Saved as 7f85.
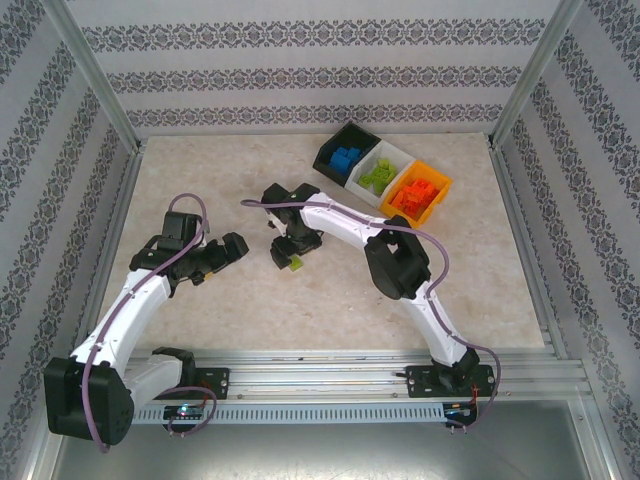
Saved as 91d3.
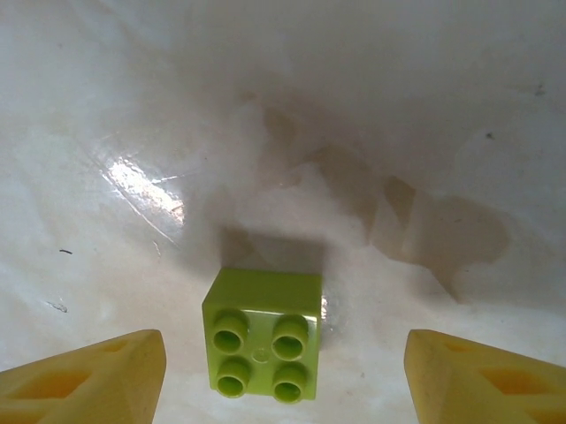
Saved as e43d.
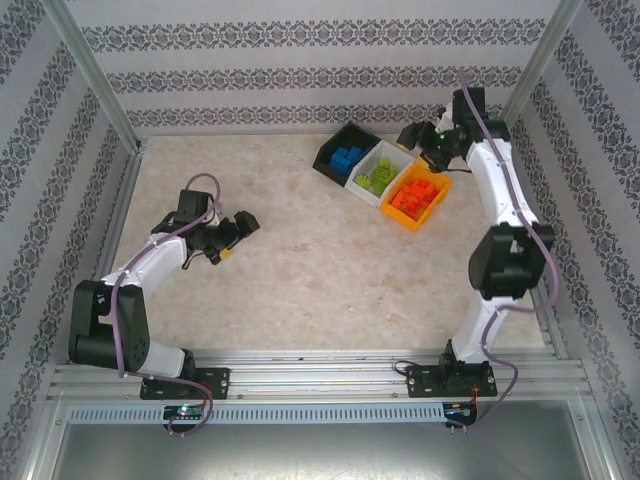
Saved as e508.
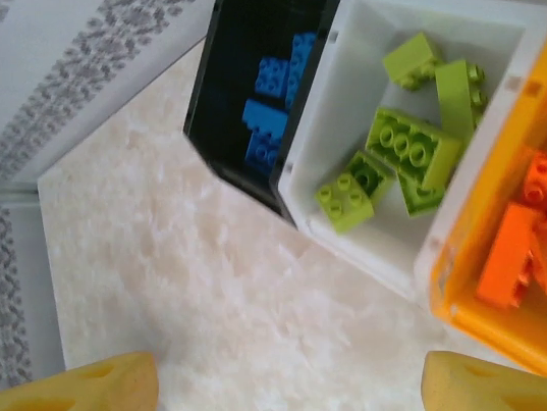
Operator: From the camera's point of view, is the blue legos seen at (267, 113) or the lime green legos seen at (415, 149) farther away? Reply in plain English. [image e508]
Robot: The blue legos, it's more distant.
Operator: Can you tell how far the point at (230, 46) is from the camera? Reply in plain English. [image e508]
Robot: Looks like 341 mm.
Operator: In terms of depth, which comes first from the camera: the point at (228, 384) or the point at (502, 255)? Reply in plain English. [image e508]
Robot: The point at (502, 255), it seems.
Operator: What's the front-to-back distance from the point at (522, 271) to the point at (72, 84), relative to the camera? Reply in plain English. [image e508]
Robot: The gap is 284 mm.
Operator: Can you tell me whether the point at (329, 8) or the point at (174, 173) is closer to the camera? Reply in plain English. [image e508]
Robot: Closer: the point at (329, 8)
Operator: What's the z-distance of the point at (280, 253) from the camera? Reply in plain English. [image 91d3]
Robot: I'd say 104 mm.
